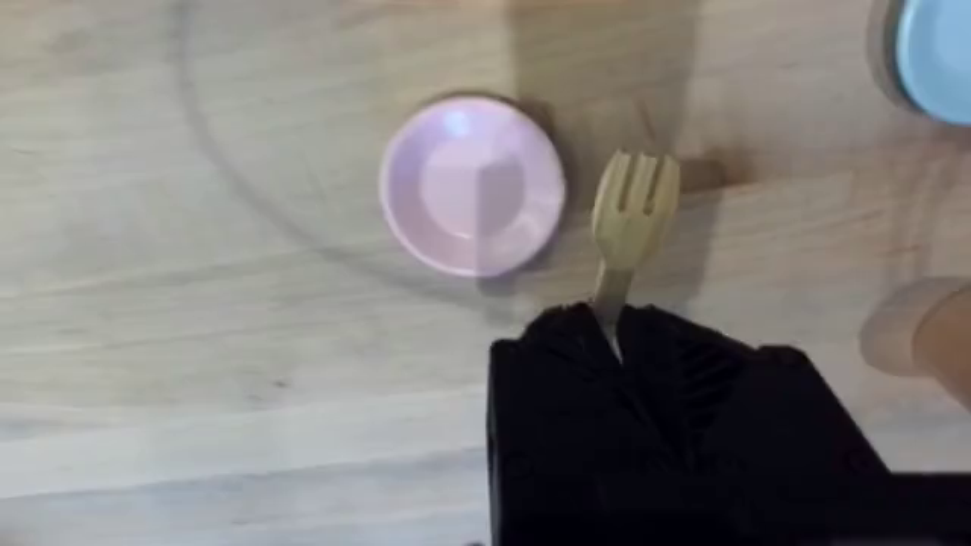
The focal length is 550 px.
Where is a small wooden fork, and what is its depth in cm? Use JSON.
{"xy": [636, 200], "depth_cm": 19.0}
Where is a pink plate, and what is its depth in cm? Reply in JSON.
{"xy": [472, 187], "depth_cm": 24.2}
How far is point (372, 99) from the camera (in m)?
0.231
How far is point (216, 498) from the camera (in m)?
0.354
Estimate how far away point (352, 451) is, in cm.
33.0
